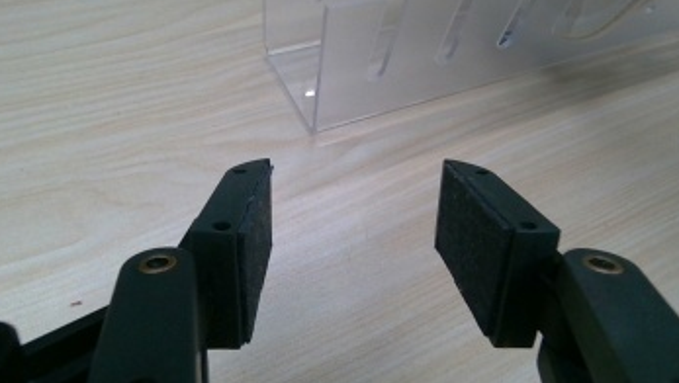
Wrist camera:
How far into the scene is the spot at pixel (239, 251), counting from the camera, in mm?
79 millimeters

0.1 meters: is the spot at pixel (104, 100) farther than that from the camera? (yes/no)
Yes

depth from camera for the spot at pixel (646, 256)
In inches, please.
7.5 inches

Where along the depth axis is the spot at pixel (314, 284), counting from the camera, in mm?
164 millimeters

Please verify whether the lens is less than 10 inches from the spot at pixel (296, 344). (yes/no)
Yes

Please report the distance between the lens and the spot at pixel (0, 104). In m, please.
0.195 meters

